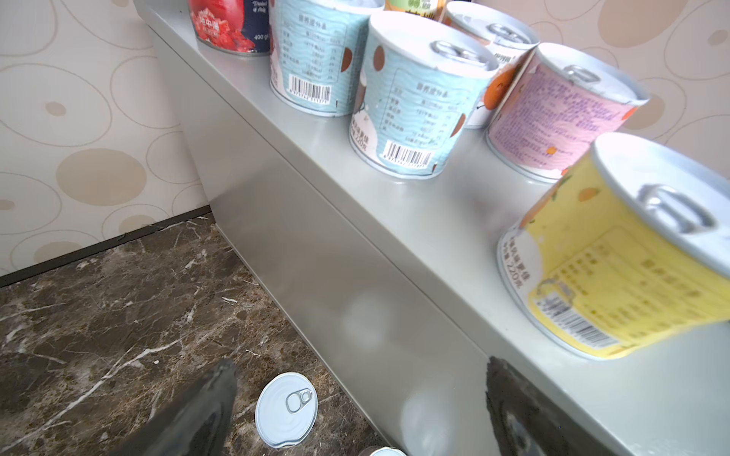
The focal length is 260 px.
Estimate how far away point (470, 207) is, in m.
0.160
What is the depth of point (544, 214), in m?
0.115
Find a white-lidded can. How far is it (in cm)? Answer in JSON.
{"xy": [429, 68], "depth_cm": 12.3}
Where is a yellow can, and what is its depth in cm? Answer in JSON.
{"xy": [614, 257], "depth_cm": 9.2}
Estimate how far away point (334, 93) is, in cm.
17.8
